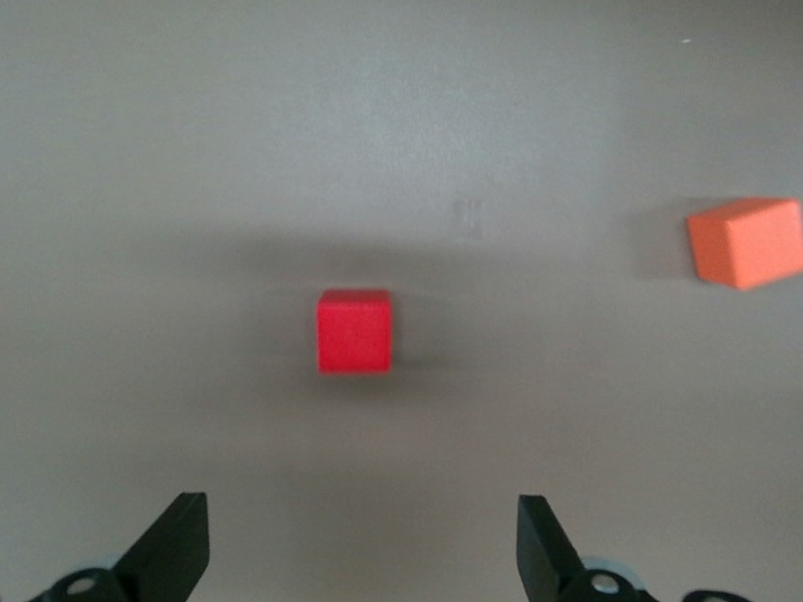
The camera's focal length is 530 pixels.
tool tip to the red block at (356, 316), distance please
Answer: 0.198m
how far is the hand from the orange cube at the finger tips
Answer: 0.326m
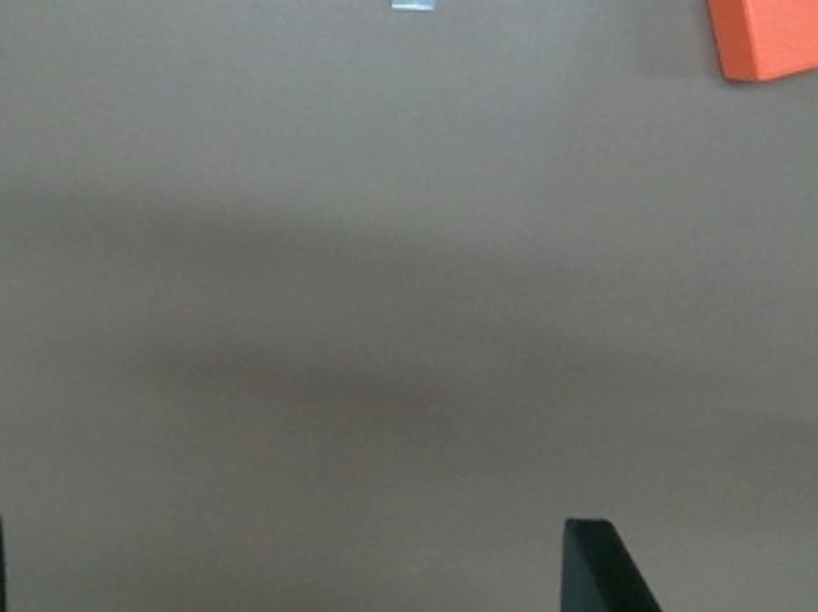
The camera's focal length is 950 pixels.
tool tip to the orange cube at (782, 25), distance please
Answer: 0.427m
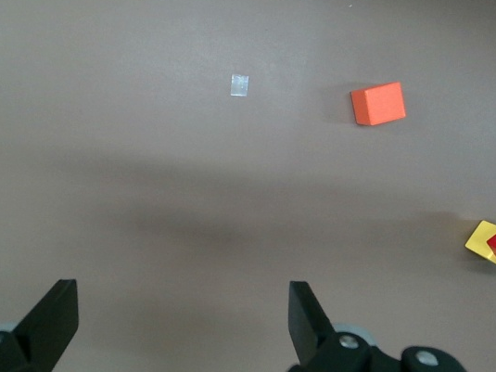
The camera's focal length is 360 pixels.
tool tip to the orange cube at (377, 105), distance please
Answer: 0.422m
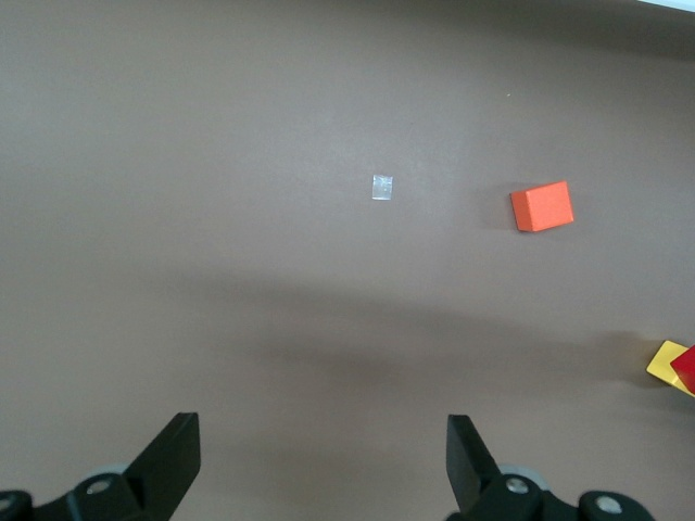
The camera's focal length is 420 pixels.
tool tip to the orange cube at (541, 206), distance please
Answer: 0.425m
